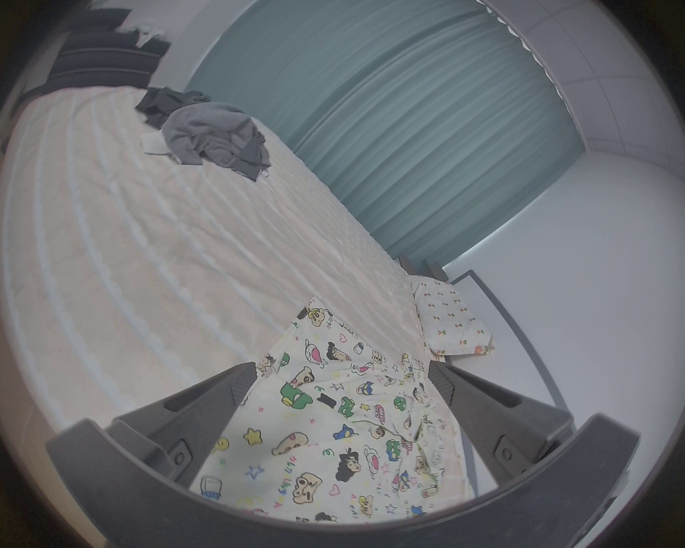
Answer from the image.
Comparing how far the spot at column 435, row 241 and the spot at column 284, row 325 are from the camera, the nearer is the spot at column 284, row 325.
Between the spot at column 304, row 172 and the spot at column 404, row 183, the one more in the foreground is the spot at column 304, row 172.
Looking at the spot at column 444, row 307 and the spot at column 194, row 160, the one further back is the spot at column 444, row 307.
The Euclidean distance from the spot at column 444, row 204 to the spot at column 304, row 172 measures 114.9 centimeters.
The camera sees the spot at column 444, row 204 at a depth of 138.0 centimeters.
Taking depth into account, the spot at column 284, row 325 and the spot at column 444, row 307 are 101.7 centimeters apart.
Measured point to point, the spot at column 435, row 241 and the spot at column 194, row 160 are 173.1 centimeters apart.
